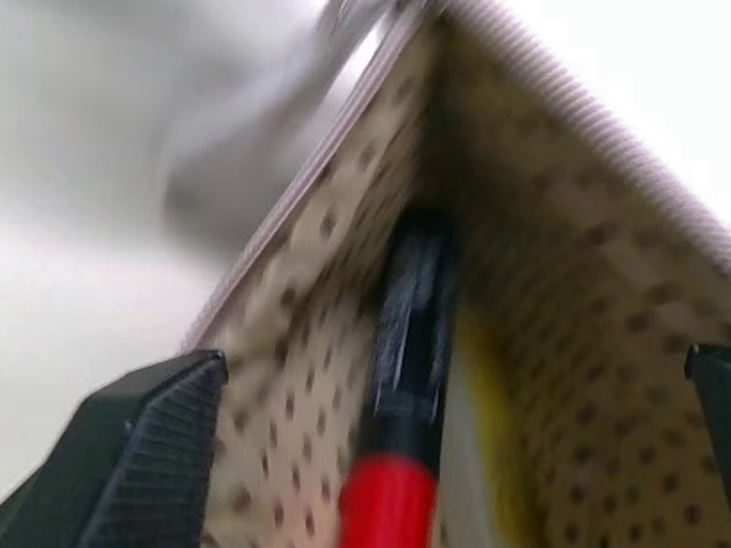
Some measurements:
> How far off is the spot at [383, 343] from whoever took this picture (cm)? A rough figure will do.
Looks like 17 cm.
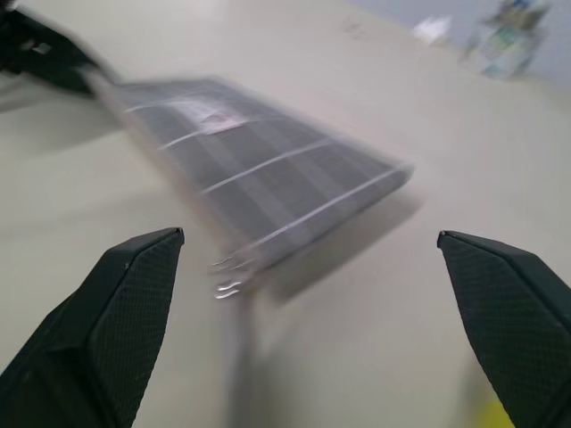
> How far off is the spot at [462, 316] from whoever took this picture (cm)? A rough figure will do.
Looks like 9 cm.
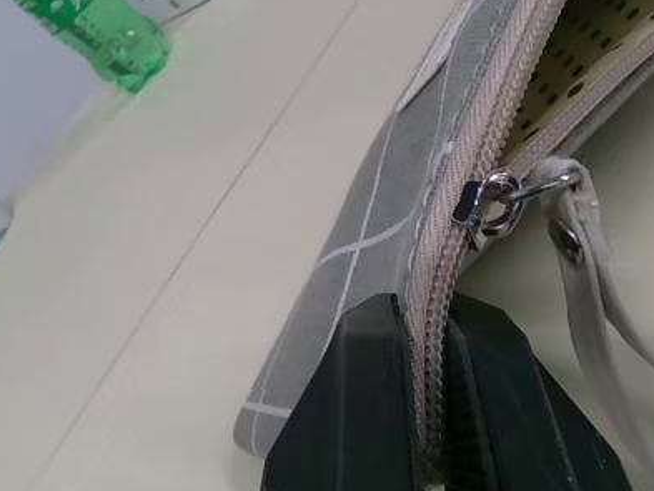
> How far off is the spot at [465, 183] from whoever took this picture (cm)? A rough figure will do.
Looks like 9 cm.
